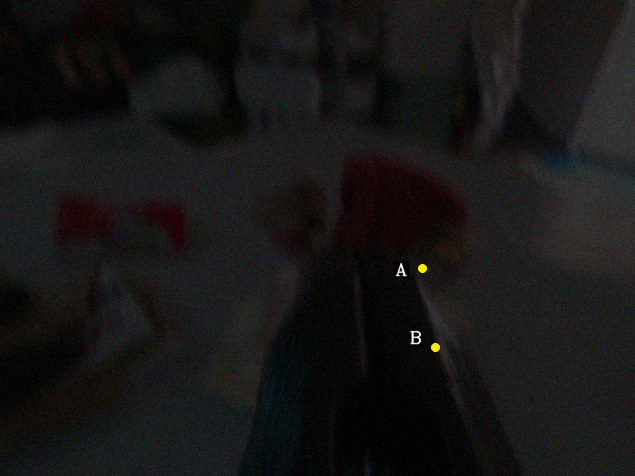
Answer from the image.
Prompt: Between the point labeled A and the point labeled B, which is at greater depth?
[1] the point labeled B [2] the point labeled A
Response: [2]

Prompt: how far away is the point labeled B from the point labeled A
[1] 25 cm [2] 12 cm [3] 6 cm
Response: [3]

